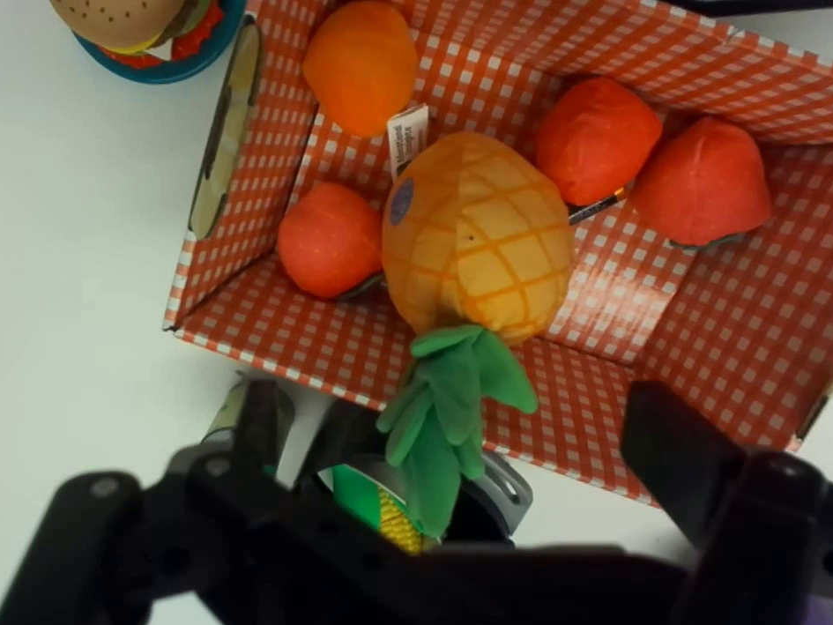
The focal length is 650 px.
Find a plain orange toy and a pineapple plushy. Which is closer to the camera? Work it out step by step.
Plain orange toy: pixel (330, 226), depth ≈ 30.3 cm
Pineapple plushy: pixel (479, 249), depth ≈ 25.0 cm
Depths: 25.0 < 30.3
Answer: pineapple plushy
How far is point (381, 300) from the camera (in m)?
0.344
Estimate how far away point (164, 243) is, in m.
0.366
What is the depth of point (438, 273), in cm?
25.8
